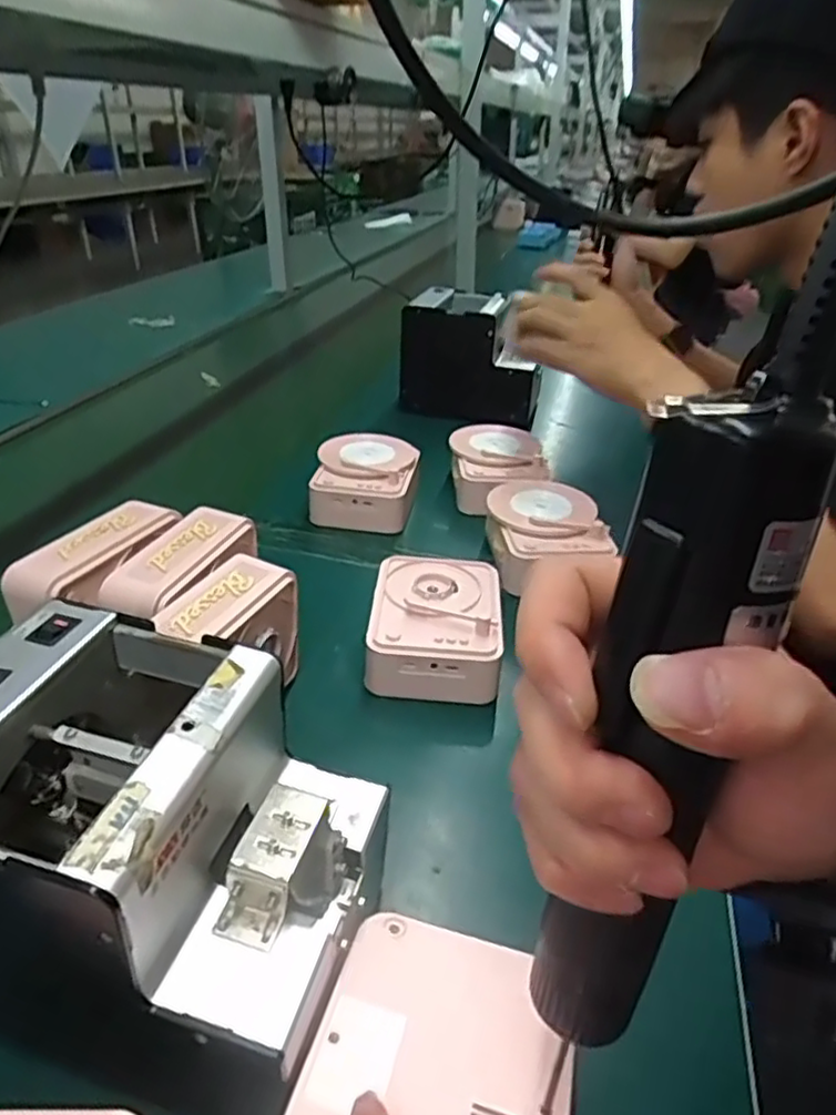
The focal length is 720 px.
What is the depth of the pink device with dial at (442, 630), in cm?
55.3
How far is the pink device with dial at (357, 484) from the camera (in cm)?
75.5
